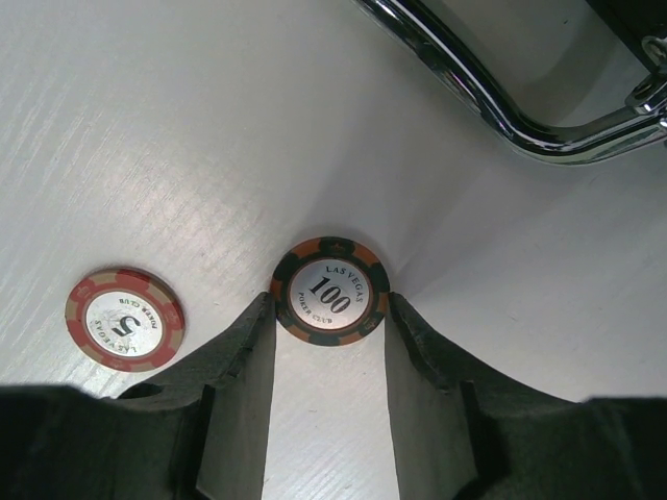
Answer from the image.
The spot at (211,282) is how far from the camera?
15.1 cm
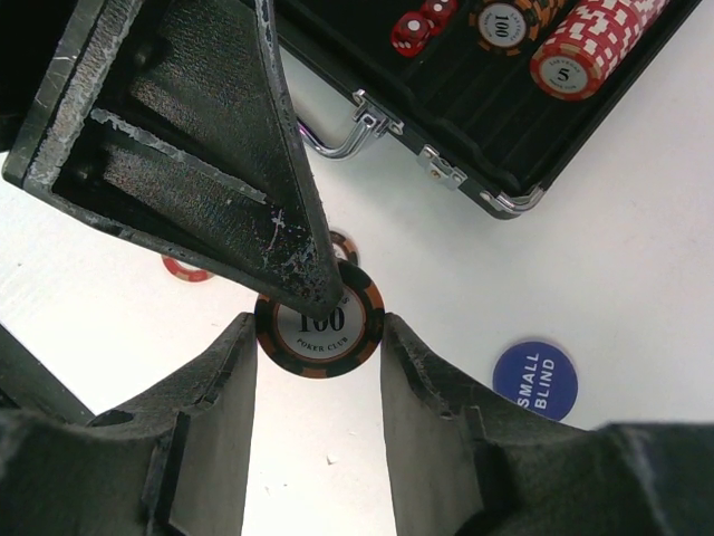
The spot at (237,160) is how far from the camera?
11.7 cm
